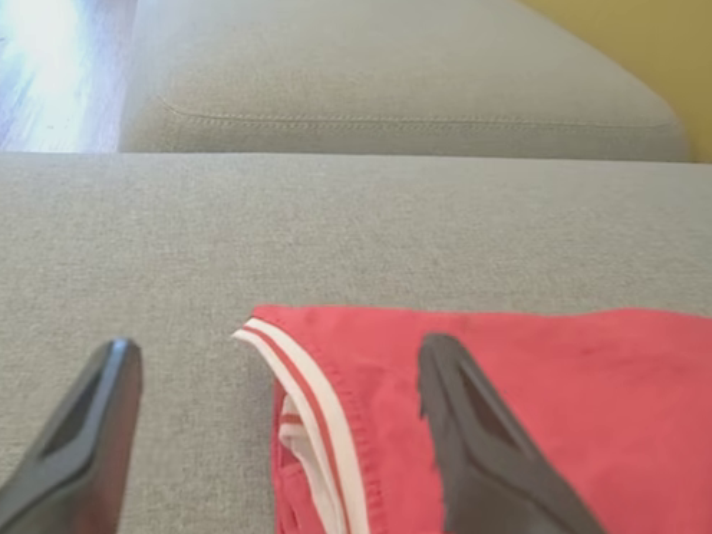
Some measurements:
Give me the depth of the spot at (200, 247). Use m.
Roughly 0.339 meters from the viewpoint.
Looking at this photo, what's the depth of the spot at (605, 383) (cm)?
I'd estimate 23.5 centimeters.
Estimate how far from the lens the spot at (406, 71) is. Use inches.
Approximately 27.4 inches.
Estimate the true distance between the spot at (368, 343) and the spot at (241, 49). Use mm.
527 millimeters
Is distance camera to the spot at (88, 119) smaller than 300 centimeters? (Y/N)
Y
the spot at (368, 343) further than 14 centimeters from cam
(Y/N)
Y
